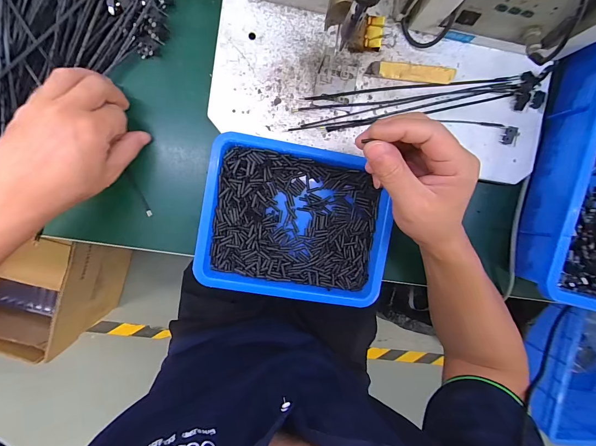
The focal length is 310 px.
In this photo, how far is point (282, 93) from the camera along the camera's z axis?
34.8 centimetres

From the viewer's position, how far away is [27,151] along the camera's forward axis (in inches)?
9.90

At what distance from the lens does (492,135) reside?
0.372m

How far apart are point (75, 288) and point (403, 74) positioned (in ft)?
2.733

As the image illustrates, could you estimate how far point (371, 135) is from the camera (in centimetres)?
24.6

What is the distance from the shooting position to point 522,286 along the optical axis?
15.10 inches

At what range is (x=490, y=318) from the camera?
340 mm

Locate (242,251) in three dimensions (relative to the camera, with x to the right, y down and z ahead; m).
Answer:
(-0.063, 0.033, 0.358)

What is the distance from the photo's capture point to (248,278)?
1.179 ft

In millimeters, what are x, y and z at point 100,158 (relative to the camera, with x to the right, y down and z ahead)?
(-181, -59, 284)

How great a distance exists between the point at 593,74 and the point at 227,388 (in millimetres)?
538

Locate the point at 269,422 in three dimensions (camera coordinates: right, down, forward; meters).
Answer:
(-0.023, 0.165, 0.257)

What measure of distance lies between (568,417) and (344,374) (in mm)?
785

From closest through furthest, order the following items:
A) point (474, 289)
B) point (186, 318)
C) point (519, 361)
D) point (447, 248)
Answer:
point (447, 248) < point (474, 289) < point (519, 361) < point (186, 318)

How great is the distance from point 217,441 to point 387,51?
0.419m

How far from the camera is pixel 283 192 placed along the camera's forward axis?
36.7cm

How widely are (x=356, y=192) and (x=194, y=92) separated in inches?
8.70

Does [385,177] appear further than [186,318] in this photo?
No

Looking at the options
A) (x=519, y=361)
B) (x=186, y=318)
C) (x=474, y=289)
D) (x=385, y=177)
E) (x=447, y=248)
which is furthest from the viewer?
(x=186, y=318)

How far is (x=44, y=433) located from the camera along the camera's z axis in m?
0.784

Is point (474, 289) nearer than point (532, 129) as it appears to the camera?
Yes

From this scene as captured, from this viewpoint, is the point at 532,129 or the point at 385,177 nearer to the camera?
the point at 385,177

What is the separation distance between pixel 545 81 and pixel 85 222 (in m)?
0.563
